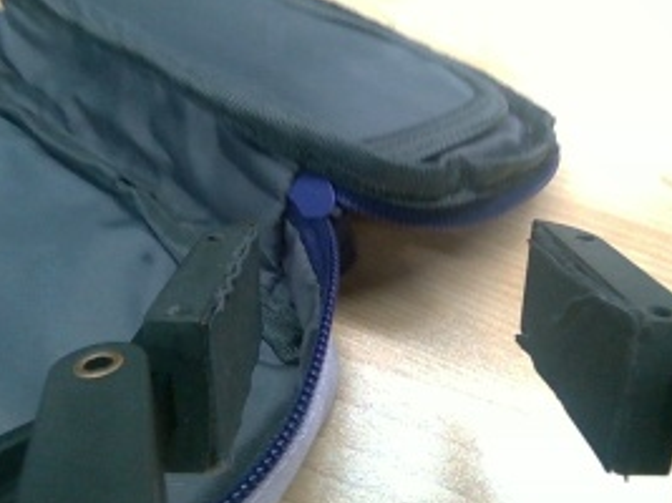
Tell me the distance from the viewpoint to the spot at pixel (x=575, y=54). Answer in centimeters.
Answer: Roughly 22.3 cm.
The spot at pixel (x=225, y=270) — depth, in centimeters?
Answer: 8.2 cm or so.
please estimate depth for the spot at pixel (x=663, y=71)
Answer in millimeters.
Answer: I'd estimate 214 mm.
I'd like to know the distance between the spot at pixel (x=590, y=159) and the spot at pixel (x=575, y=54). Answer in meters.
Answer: Best guess: 0.061 m.
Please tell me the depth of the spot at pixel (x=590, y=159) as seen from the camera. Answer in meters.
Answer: The depth is 0.189 m.
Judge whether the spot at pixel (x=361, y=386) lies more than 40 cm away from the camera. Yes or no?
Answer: no
